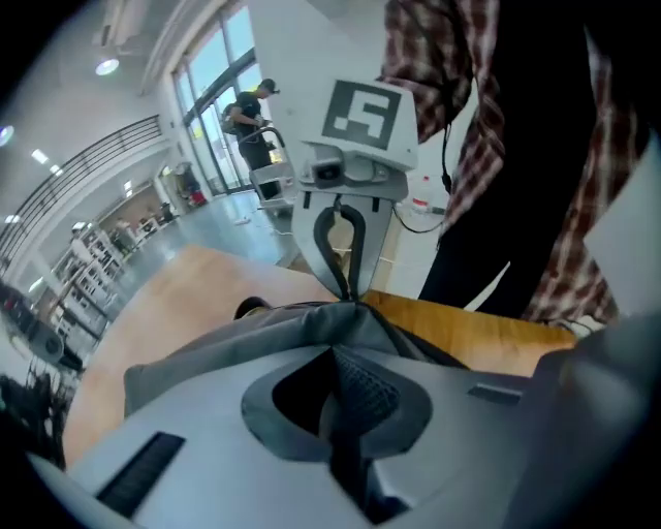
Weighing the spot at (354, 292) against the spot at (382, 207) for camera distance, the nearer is the spot at (382, 207).
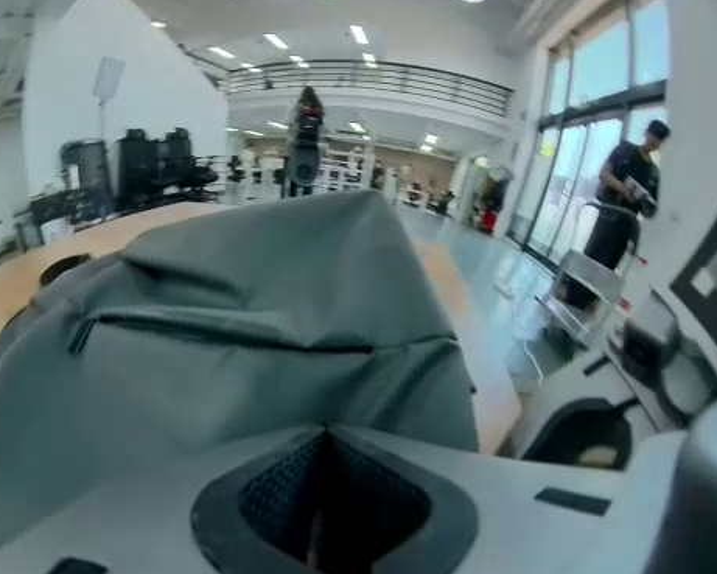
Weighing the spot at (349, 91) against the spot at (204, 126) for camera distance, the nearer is the spot at (204, 126).
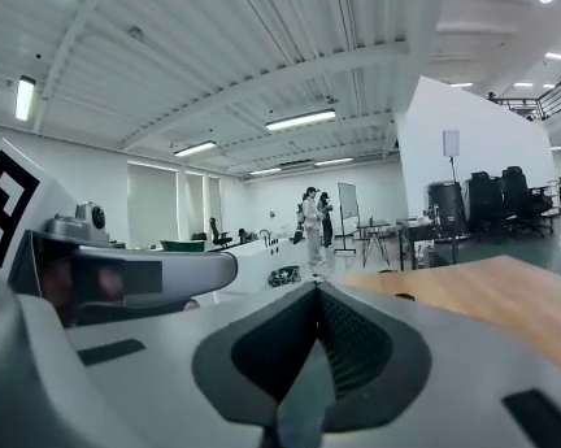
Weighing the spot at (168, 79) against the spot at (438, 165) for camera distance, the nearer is the spot at (168, 79).
